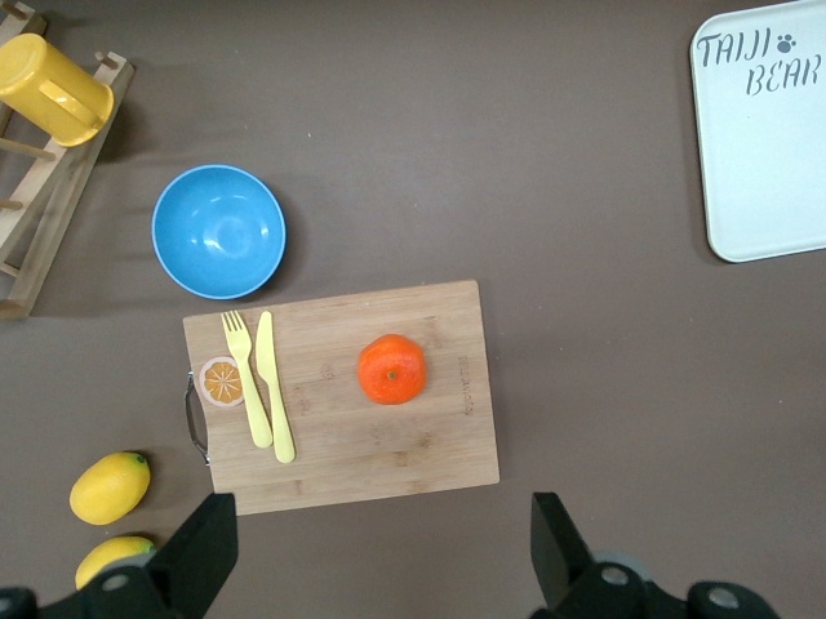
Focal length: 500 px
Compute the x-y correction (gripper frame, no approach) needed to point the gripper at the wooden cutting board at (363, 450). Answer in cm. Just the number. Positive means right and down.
-5.2, 12.7
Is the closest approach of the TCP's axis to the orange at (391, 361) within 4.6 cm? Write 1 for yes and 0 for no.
1
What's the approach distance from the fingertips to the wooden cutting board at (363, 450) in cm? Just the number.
39.4
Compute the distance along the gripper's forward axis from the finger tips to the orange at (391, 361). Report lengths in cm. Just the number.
33.6
